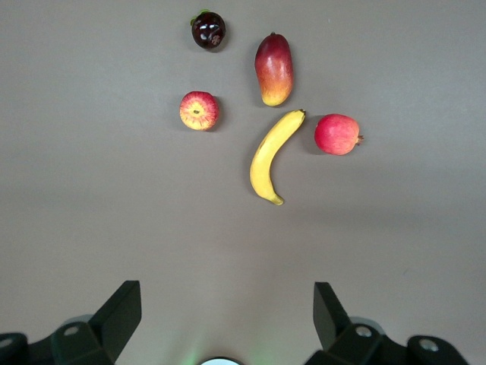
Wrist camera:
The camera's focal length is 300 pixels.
**Question:** Does a 10 centimetres opening suffice to grasp the red apple at [198, 109] across its width? Return a boolean.
**Answer:** True

